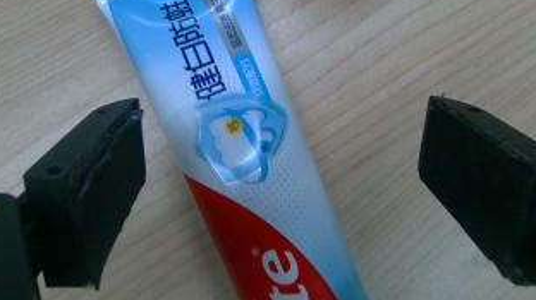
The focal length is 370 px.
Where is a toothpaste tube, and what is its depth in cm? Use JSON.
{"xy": [179, 7], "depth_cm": 13.6}
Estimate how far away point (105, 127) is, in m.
0.080
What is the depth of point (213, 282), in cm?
13.8
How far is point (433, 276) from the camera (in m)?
0.140
